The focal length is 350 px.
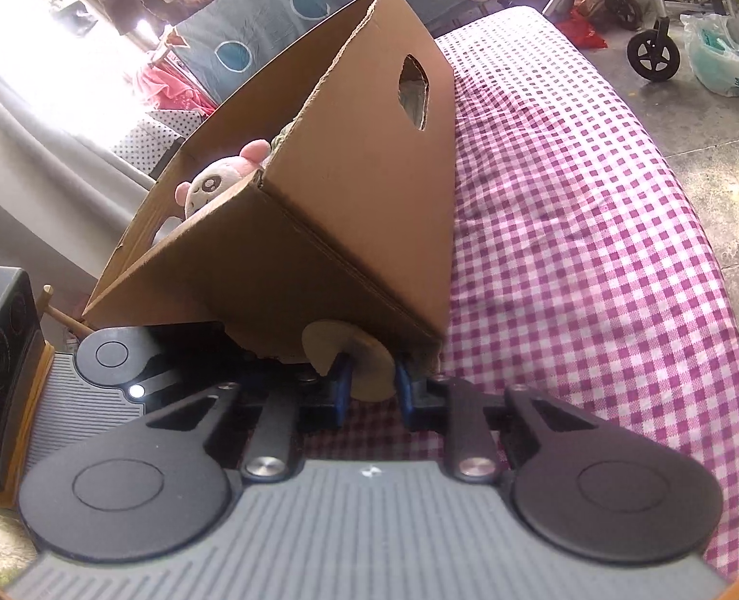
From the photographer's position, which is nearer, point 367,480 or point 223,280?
point 367,480

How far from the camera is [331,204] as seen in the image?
0.395 ft

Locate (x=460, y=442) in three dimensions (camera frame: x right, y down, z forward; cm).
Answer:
(1.8, 2.9, 6.8)

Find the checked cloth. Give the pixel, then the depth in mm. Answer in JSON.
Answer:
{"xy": [582, 224], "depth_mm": 158}

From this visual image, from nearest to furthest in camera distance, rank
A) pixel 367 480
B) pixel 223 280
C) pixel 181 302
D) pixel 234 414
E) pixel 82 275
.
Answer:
pixel 367 480
pixel 234 414
pixel 223 280
pixel 181 302
pixel 82 275

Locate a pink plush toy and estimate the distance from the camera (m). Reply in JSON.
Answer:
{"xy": [222, 176], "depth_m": 0.301}

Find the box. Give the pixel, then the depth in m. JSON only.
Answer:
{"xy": [347, 234], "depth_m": 0.125}

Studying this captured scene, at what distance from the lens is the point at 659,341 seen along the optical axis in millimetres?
111

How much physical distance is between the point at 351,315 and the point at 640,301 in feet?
0.42

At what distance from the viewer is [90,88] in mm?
1545

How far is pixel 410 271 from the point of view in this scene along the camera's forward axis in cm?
15.7

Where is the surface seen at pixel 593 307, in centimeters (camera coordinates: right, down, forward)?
(9.9, 0.5, 13.8)

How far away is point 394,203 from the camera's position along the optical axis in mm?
156

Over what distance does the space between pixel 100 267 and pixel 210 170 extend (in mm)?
1179

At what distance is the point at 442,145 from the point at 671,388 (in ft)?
0.64

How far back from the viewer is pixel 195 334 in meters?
0.18

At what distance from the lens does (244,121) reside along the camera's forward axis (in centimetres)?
39.6

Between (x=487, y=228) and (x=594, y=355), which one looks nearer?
(x=594, y=355)

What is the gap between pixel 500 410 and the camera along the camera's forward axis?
8.6 centimetres

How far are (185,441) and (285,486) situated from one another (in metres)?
0.02
